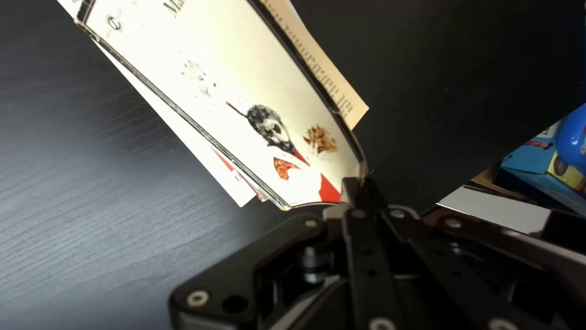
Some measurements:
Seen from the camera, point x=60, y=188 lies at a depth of 23.5 centimetres.
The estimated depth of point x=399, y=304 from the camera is 7.5 centimetres.
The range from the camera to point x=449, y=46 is 35.5 centimetres.
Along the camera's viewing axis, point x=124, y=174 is 25.0 centimetres out.
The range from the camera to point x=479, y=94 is 38.6 centimetres.
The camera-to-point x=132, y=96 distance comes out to 24.1 centimetres.
